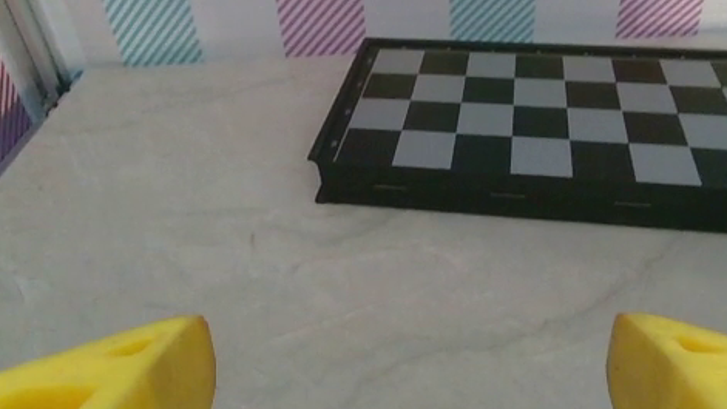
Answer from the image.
### gripper pushed 58 cm where it points... still short of the board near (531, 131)?
no

### Would a move to the left bring the gripper in line with the board?
no

